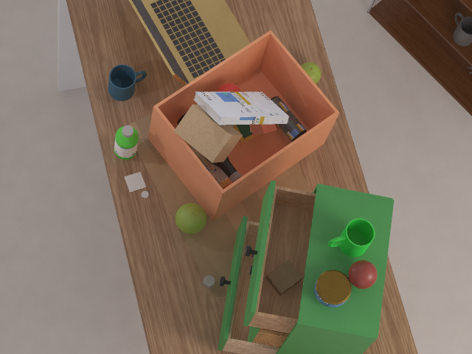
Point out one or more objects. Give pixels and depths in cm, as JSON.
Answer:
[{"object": "mug", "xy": [123, 82], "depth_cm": 370.5}, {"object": "bottle", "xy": [126, 142], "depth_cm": 353.0}]

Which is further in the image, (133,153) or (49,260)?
(49,260)

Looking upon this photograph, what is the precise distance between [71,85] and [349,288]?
171.7 centimetres

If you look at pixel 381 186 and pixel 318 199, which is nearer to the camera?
pixel 318 199

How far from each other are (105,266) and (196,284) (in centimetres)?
83.0

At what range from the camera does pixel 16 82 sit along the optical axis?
4483mm

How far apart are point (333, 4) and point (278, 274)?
5.808ft

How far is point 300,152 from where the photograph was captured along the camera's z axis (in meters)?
3.605

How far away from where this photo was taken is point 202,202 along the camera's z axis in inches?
140.86

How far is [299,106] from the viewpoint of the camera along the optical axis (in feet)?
12.110

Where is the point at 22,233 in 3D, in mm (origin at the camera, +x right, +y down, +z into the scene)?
(-700, 185, 4295)

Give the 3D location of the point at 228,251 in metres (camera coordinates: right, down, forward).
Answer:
(-0.021, 0.204, 3.569)

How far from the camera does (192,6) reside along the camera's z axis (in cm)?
381.0

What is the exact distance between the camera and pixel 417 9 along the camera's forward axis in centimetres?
449.8

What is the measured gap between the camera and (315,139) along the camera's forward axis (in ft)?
11.775

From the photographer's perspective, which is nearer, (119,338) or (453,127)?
(119,338)

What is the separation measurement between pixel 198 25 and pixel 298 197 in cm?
77.4

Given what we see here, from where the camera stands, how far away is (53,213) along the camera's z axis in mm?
4333
